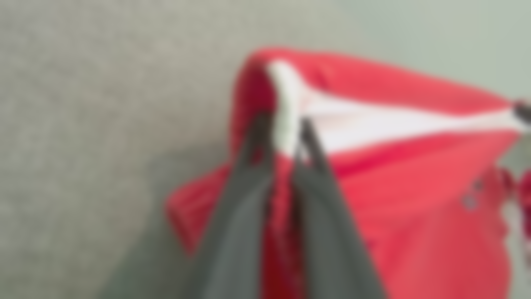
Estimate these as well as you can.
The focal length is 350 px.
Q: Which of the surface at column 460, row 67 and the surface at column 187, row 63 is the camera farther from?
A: The surface at column 460, row 67
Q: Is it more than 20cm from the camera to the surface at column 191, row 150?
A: No
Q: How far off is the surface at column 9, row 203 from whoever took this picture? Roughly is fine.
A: 10cm
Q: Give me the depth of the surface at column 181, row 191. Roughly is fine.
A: 13cm
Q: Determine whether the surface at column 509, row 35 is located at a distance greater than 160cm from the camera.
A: No
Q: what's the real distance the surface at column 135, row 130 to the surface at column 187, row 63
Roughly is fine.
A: 4cm
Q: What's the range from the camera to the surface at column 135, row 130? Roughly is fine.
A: 13cm
